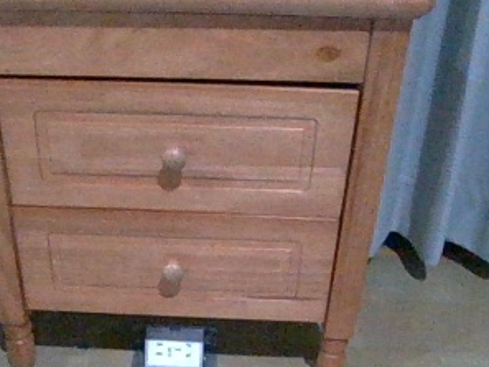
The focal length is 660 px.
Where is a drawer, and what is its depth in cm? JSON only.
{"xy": [97, 144], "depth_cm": 68.2}
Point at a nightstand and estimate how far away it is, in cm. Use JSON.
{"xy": [178, 122], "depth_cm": 67.0}
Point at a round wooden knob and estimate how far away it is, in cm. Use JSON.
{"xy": [175, 158], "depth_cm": 68.2}
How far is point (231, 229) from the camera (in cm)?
73.1
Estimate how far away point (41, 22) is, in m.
0.61
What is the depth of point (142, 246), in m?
0.75
